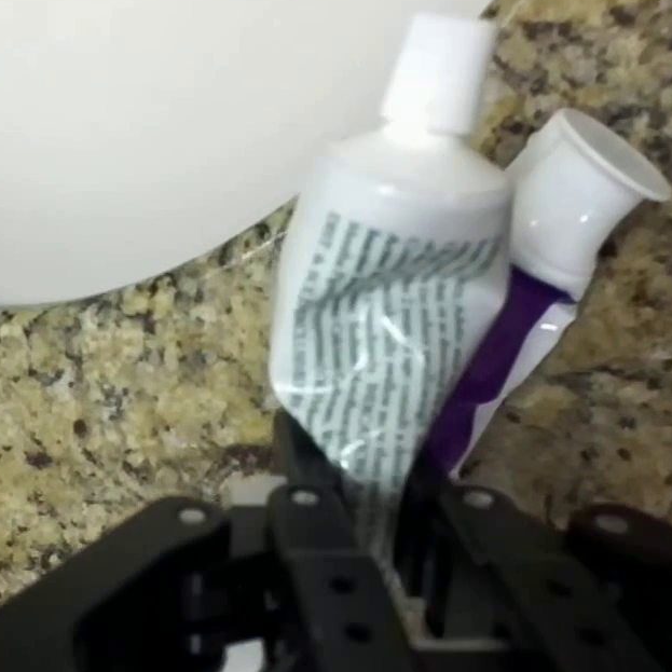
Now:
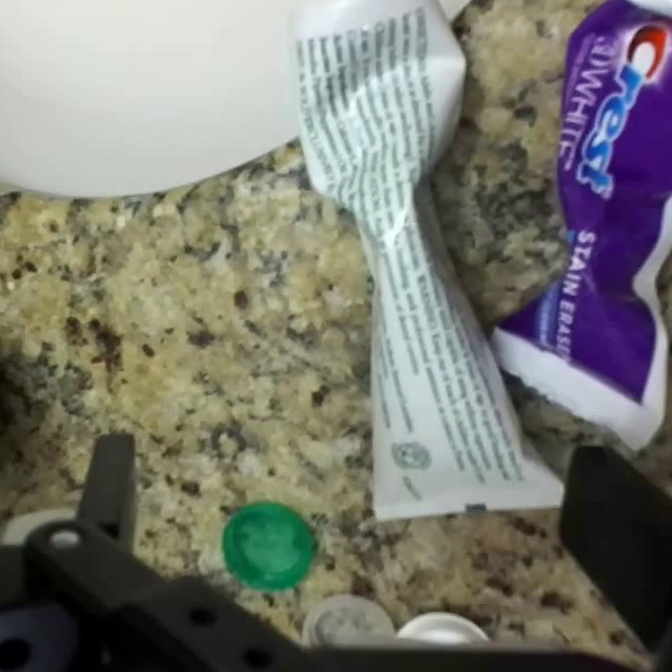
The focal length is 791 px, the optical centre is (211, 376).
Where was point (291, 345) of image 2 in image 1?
[126, 478]
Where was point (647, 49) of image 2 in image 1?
hidden
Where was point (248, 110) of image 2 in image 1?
[102, 246]
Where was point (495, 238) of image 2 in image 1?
hidden
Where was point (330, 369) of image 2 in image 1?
hidden
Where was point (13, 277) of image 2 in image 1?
out of view
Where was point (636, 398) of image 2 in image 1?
hidden
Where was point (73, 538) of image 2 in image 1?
on the gripper
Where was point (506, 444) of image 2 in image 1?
hidden
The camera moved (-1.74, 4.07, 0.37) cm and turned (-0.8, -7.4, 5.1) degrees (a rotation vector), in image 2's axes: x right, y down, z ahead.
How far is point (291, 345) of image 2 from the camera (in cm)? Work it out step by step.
In image 1: (126, 478)
Lens distortion: small
With the camera's turn undone = (126, 478) rotated by (0.8, 7.4, -5.1) degrees = (237, 469)
Parallax in y = 469 - 345 = 124 px
Pixels from centre = 469 - 376 = 93 px
Depth = (focal length × move down - pixels from centre × move ahead) / parallax = (791 × 4.07 - 93 × 0.37) / 124 = (3219.37 - 34.41) / 124 = 3184.96 / 124 = 25.7 cm
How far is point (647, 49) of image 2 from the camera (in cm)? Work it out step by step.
In image 1: hidden, so can't triangulate
Depth by eye ≈ 18.2 cm
